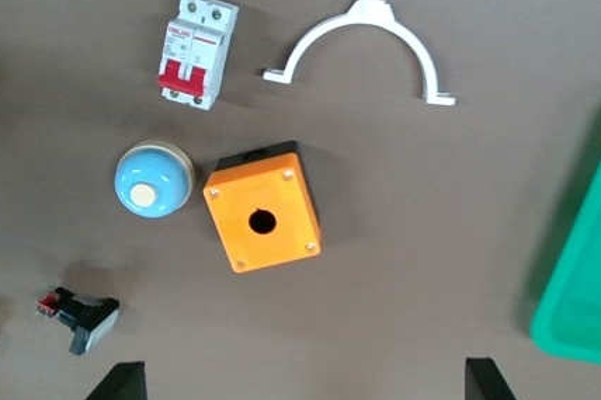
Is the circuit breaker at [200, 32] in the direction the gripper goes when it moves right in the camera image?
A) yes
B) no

B

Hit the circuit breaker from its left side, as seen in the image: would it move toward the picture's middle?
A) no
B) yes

B

